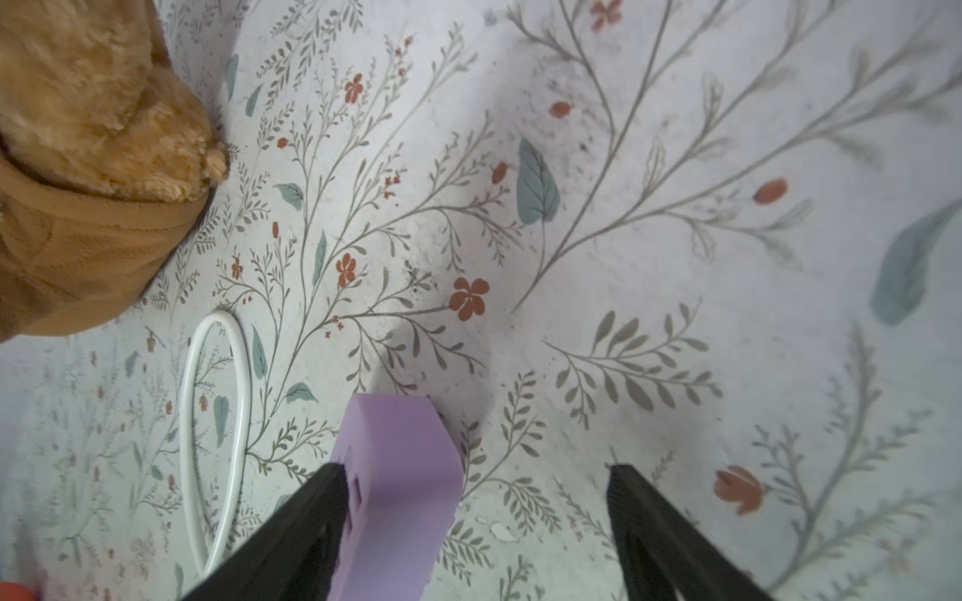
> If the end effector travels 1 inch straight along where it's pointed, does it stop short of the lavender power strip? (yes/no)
no
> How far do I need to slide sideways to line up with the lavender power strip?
left by 1 inch
